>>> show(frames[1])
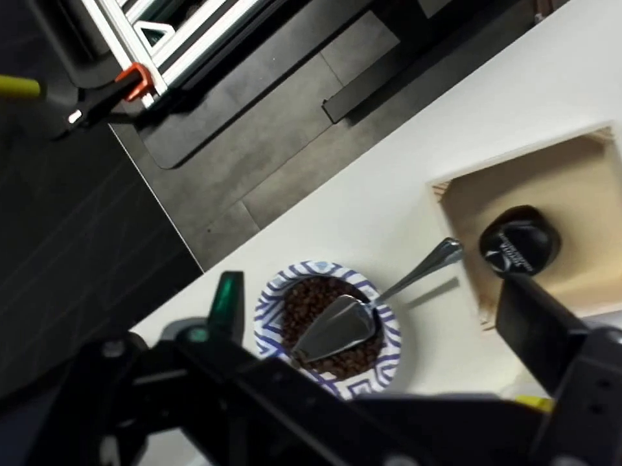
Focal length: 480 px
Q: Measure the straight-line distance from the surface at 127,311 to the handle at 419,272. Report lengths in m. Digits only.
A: 1.65
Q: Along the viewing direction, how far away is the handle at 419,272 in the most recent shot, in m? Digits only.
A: 0.41
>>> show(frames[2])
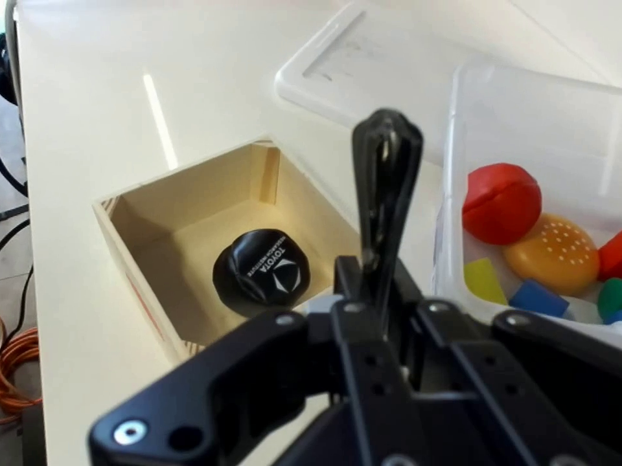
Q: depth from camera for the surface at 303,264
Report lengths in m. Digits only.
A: 0.30
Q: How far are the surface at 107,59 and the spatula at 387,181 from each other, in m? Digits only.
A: 0.43
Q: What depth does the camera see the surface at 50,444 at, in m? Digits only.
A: 0.25
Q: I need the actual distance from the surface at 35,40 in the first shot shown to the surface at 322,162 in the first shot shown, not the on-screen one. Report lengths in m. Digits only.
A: 1.21
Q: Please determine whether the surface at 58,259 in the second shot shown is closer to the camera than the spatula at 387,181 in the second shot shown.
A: nope
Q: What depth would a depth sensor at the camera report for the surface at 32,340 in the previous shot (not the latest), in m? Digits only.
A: 2.05
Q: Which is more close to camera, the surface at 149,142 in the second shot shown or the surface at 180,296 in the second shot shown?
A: surface at 180,296 in the second shot shown
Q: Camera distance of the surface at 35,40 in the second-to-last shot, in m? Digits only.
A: 1.72
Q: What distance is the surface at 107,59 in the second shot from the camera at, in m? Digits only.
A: 0.47
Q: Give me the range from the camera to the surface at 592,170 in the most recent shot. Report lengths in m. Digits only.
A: 0.41
